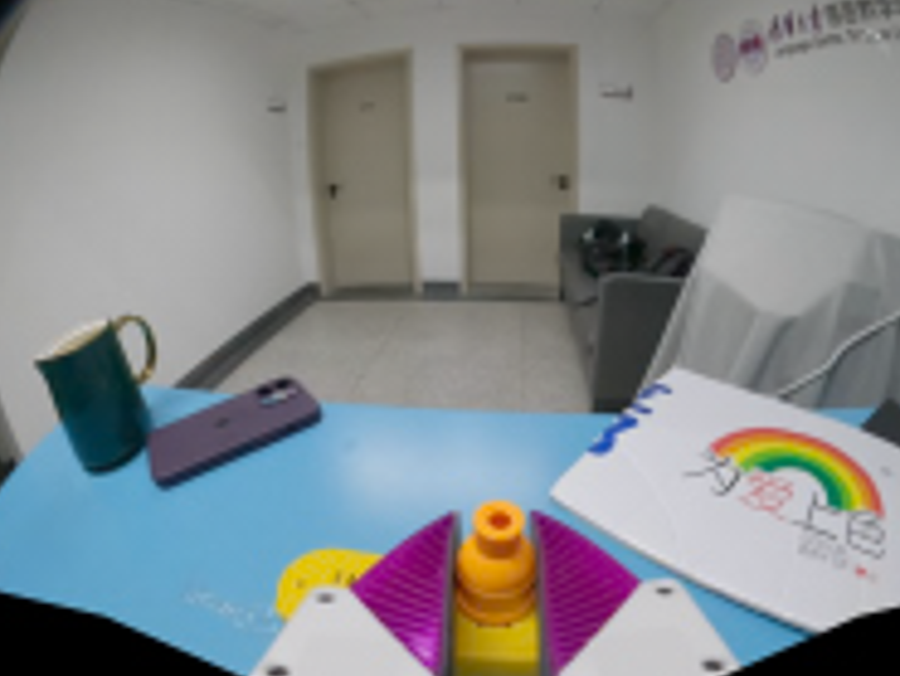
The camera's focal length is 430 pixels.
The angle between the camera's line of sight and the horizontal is 22°.
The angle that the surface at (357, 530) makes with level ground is 0°.
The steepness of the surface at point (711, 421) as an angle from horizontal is 2°.
